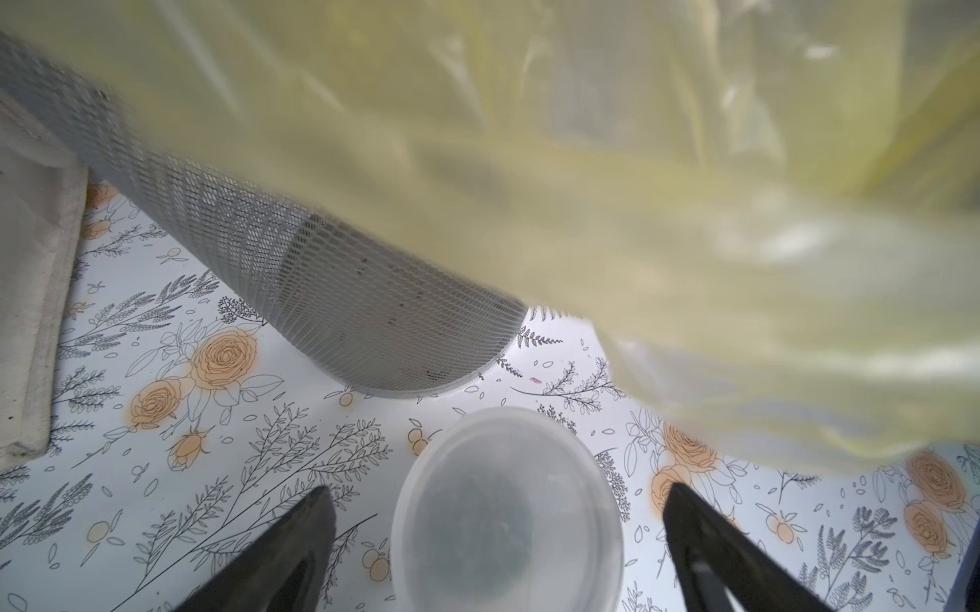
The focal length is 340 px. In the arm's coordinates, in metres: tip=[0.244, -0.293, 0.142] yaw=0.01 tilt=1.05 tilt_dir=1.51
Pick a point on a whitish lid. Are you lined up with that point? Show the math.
Whitish lid: pixel (506, 509)
Going straight down, the gripper lands at: (492, 501)
Offset right in the image ≈ 0.004 m
Offset up in the image ≈ -0.002 m
Image right, in the arm's axes = (cos(yaw), sin(yaw)) = (cos(0.01), sin(0.01)) = (1.000, 0.010)
Image up, in the arm's axes = (-sin(yaw), cos(yaw)) = (-0.010, 1.000)
Move = offset right × image right + offset up × image up = 0.004 × (1.000, 0.010) + (-0.002) × (-0.010, 1.000) = (0.004, -0.002) m
New position = tip + move = (0.244, -0.293) + (0.004, -0.002) = (0.248, -0.295) m
Length of the move = √(0.004² + (-0.002)²) = 0.004 m
Lined up (within 0.02 m)? 0.004 < 0.02, so yes
